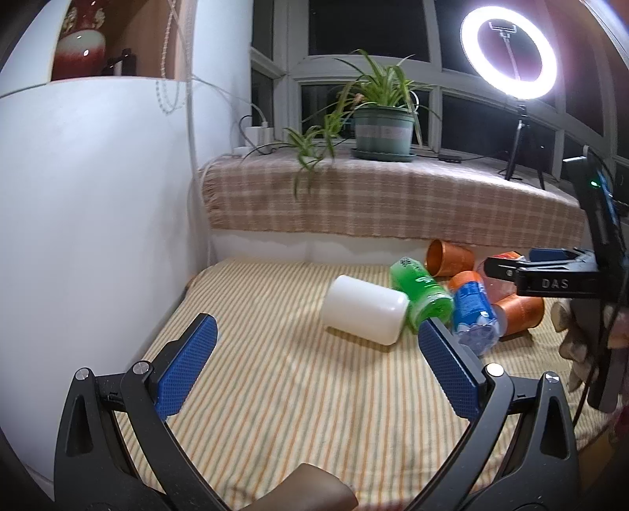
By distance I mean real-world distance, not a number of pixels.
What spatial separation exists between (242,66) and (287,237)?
0.533 metres

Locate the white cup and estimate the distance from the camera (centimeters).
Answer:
(366, 309), 27.7 centimeters

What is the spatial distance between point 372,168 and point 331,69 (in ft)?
2.802

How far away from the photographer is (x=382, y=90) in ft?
1.353

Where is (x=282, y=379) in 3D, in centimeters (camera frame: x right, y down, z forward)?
(-3.7, 15.0, 24.9)

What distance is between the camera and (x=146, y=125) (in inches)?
11.42

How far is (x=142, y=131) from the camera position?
285 millimetres

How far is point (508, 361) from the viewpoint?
228 millimetres

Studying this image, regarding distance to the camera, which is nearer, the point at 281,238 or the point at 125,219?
the point at 125,219

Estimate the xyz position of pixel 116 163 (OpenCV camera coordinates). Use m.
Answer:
(-0.291, -0.126, 0.249)

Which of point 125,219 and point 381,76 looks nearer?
point 125,219

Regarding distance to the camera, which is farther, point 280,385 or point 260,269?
point 260,269

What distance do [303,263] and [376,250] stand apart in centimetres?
14.8

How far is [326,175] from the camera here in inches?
16.12

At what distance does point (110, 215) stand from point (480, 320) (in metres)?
0.515

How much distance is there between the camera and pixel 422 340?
0.334ft

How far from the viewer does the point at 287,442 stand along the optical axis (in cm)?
17.8

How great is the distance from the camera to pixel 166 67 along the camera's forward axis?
288mm
